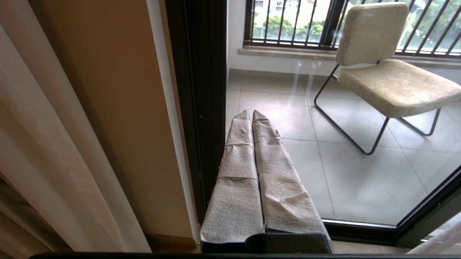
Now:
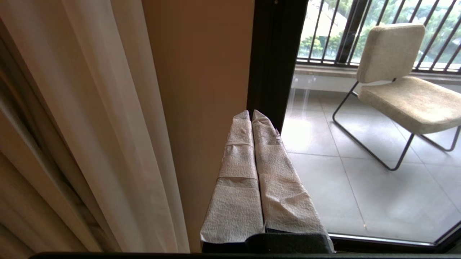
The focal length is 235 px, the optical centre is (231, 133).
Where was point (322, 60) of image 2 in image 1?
[305, 43]
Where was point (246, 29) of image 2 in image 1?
out of view
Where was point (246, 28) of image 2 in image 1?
out of view
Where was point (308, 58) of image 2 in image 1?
[291, 41]
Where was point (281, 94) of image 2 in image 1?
[217, 69]
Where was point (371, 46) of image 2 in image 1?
[350, 27]
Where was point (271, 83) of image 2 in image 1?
[206, 58]
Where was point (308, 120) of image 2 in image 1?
[289, 104]
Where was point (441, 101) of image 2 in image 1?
[421, 84]
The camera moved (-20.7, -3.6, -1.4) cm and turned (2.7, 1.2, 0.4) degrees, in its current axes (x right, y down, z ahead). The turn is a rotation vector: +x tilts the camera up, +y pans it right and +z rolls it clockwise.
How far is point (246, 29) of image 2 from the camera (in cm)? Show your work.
Match in image 1: out of view, so can't triangulate
Depth by eye: about 50.8 cm
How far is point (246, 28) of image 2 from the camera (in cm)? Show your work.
Match in image 1: out of view, so can't triangulate
Depth by eye: about 50.6 cm
